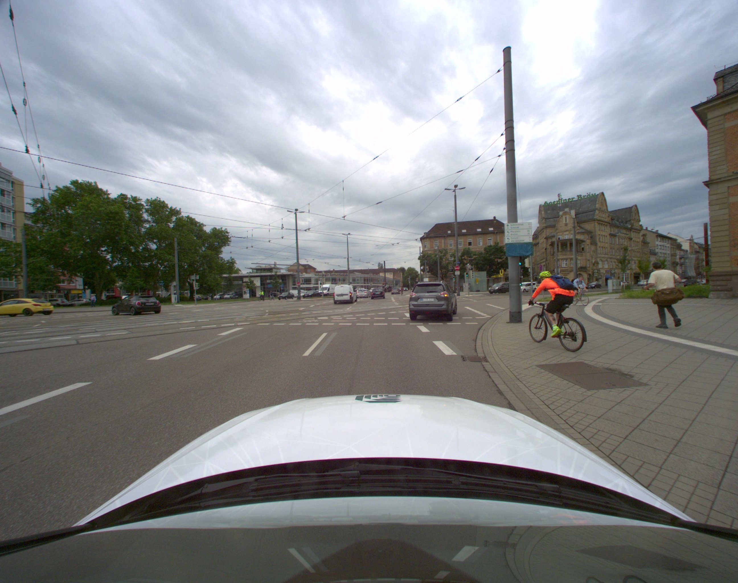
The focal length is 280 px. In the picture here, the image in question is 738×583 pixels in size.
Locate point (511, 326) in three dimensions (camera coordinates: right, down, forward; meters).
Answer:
(4.74, 1.25, 9.53)

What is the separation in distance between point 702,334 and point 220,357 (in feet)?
36.6

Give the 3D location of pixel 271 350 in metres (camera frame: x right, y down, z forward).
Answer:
(-2.48, 1.44, 6.64)

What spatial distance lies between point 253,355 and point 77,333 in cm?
909

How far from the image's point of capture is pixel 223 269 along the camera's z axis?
6317 centimetres

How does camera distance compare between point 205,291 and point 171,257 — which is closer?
point 171,257

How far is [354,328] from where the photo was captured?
10.0 m

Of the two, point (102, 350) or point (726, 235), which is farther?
point (726, 235)

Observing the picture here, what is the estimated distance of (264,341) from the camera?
25.4 ft

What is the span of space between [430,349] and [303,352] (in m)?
2.98

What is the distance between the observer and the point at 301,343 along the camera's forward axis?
7.58 m

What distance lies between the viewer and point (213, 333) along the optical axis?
9.25 metres

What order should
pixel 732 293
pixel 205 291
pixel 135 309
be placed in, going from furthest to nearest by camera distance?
pixel 205 291, pixel 135 309, pixel 732 293

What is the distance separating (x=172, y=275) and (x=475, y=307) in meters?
55.7

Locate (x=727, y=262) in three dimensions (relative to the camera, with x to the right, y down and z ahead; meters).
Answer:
(19.35, -1.48, 15.14)

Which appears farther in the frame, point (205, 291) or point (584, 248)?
point (584, 248)

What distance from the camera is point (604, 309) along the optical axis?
12929 mm

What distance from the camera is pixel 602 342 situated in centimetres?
636

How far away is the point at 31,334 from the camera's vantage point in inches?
406

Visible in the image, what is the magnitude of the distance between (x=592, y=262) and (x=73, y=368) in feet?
314

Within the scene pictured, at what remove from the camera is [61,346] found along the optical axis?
743 cm

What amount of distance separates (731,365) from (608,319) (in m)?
5.87

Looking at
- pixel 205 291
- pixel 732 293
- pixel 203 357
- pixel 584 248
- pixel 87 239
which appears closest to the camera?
pixel 203 357
